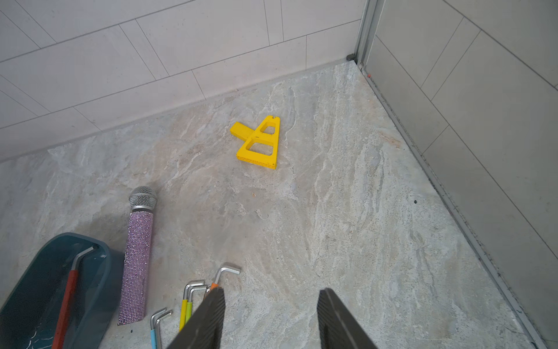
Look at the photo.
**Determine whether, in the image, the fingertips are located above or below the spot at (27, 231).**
below

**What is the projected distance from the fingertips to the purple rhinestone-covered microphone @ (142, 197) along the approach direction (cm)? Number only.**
30.1

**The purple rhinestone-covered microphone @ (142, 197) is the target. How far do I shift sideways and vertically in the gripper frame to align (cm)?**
left 28.3 and down 12.5

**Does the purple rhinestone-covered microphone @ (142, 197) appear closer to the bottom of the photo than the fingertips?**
no

